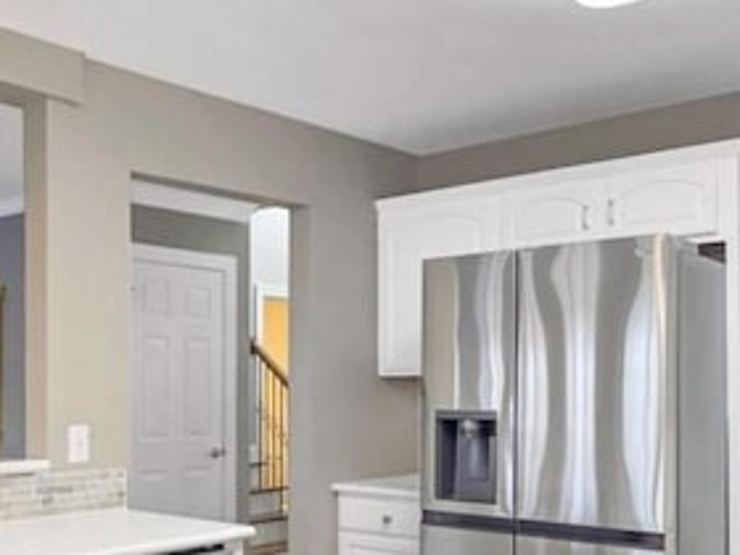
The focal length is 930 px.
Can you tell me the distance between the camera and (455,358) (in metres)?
3.34

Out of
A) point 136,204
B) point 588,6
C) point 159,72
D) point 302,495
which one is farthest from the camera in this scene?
point 136,204

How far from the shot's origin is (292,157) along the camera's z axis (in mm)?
3938

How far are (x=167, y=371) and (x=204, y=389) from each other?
0.36 meters

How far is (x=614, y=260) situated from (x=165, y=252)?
11.5ft

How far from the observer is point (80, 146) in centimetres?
308

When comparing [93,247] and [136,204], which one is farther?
[136,204]

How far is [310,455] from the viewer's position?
3899mm

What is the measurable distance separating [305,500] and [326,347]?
67 cm

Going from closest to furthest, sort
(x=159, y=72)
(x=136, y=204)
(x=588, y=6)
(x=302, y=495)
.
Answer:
(x=588, y=6), (x=159, y=72), (x=302, y=495), (x=136, y=204)

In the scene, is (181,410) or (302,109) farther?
(181,410)

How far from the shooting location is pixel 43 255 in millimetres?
2929

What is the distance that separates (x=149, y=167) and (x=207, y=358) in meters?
2.97

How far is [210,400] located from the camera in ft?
20.1

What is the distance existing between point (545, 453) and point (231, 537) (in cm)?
112

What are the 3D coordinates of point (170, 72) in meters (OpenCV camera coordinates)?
(-0.70, -0.70, 3.31)

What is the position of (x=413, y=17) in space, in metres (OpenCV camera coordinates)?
(0.12, -0.77, 2.93)

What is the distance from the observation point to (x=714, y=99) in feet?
12.2

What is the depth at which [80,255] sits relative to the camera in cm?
302

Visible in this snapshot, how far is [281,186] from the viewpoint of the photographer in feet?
12.7

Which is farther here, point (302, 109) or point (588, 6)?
point (302, 109)

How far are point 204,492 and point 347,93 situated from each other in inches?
131

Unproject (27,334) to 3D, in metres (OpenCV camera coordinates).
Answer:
(-1.11, 0.19, 2.93)
